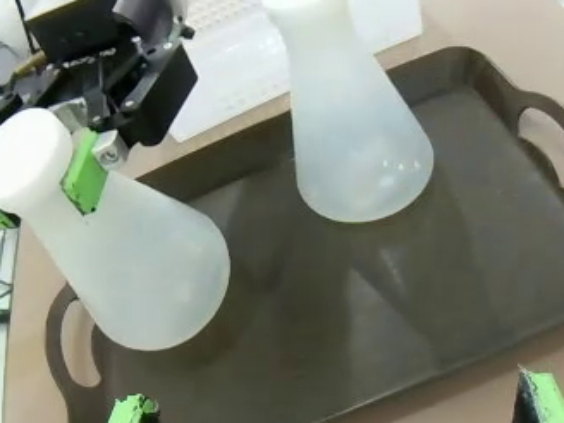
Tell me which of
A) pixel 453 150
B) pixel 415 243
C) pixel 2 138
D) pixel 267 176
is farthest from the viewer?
pixel 267 176

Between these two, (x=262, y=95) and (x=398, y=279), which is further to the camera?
(x=262, y=95)

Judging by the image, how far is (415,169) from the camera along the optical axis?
43.4 centimetres

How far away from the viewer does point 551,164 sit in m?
0.423

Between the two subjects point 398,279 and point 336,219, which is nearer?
point 398,279

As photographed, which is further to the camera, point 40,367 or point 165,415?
point 40,367

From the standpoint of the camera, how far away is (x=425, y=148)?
17.36 inches

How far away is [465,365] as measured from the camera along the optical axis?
336mm

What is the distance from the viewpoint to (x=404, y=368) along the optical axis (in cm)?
36.3

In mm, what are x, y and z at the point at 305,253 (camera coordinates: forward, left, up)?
(451, -17, -30)

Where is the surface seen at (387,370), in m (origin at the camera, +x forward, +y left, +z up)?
(0.367, -0.064, -0.096)

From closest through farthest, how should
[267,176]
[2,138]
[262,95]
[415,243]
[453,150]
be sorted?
[2,138], [415,243], [453,150], [267,176], [262,95]

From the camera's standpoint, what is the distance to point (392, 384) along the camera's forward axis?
35.9 cm

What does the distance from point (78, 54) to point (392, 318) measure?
10.11 inches

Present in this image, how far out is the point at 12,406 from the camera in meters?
0.459

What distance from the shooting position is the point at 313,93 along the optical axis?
0.387 meters

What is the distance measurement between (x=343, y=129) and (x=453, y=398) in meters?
0.181

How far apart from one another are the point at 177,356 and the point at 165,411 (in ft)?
0.142

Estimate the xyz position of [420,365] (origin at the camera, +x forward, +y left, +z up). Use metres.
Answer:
(0.362, -0.083, -0.092)

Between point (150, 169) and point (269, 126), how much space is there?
137 millimetres

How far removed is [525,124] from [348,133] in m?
0.153

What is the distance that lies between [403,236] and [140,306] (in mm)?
186

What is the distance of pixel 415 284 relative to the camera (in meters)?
0.401
